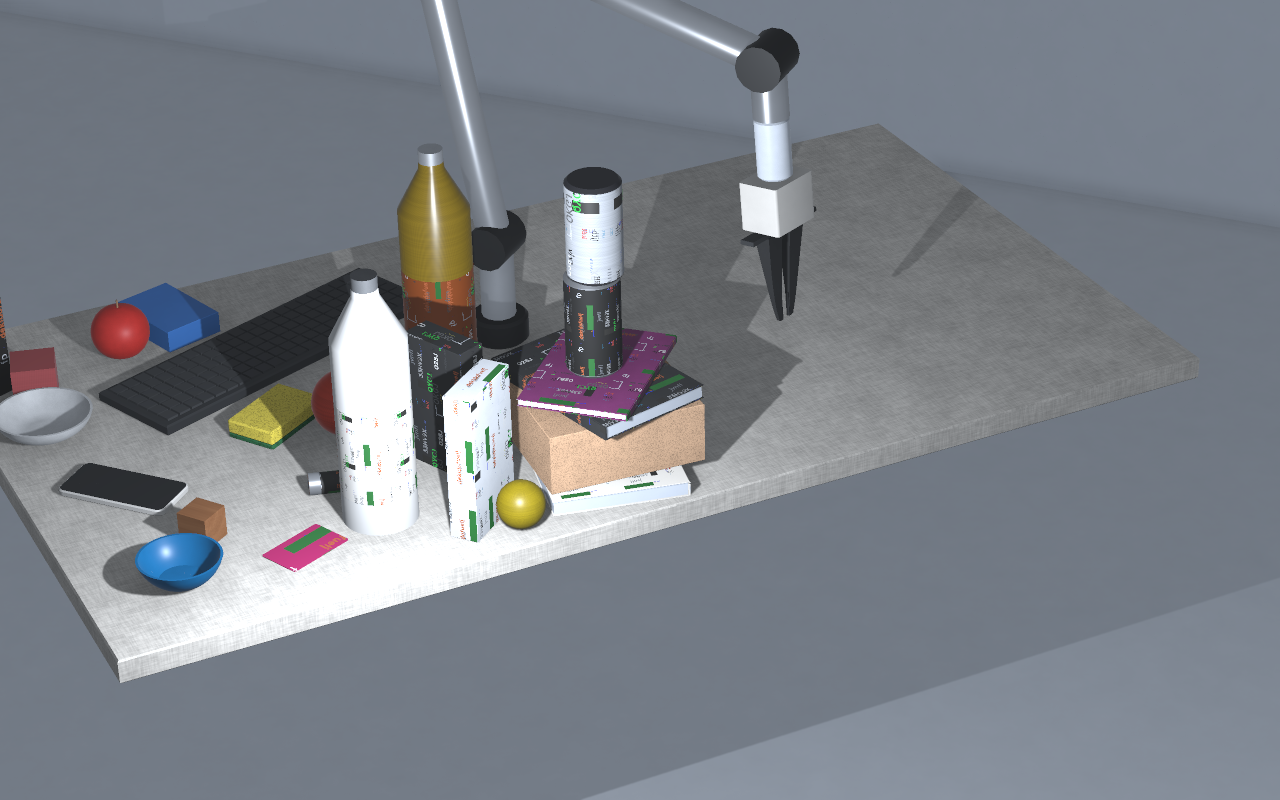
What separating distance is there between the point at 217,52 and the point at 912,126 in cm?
168.4

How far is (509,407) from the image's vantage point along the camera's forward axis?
3.459m

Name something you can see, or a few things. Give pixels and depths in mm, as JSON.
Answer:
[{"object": "bottle", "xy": [436, 248], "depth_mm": 3648}, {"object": "battery", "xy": [323, 482], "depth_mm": 3535}]

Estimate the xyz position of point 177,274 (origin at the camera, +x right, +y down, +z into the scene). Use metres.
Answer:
(-0.920, -0.250, 6.081)

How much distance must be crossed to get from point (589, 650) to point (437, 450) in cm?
138.8

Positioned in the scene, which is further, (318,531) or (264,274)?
(264,274)

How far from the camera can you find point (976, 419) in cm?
367.0

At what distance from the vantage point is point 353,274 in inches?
132.08

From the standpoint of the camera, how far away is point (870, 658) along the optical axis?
4882mm

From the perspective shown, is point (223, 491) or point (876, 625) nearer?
point (223, 491)

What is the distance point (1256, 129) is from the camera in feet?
19.951

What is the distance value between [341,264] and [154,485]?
1.940 feet

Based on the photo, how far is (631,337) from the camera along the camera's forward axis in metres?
3.612

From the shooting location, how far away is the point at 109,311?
381.1cm

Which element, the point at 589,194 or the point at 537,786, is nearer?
the point at 589,194

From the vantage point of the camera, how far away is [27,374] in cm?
371.1

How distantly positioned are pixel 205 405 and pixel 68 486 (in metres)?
0.222

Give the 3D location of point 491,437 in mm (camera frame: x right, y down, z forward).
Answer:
(-167, 42, 3430)
